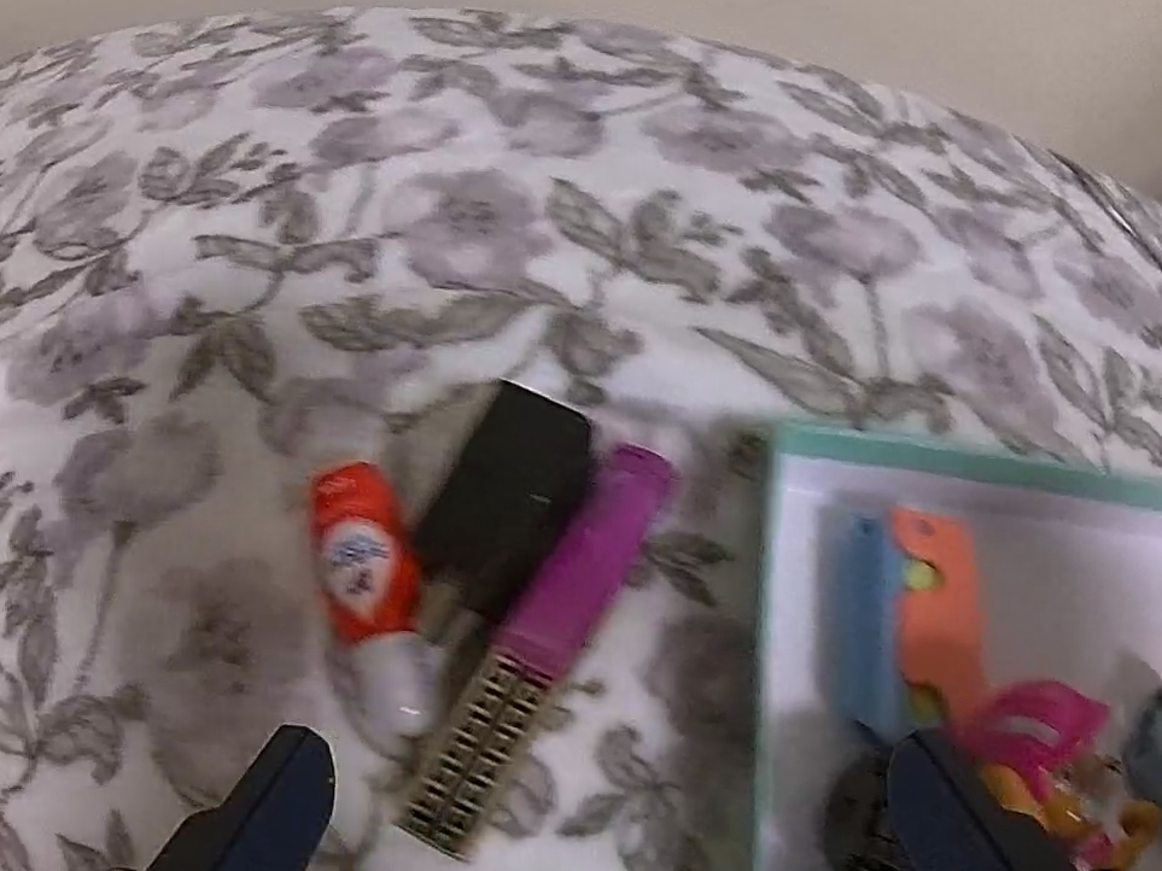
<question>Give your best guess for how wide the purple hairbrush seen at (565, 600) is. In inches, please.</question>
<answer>0.7 inches</answer>
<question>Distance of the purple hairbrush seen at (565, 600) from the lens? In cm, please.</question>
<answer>Maybe 18.0 centimetres.</answer>
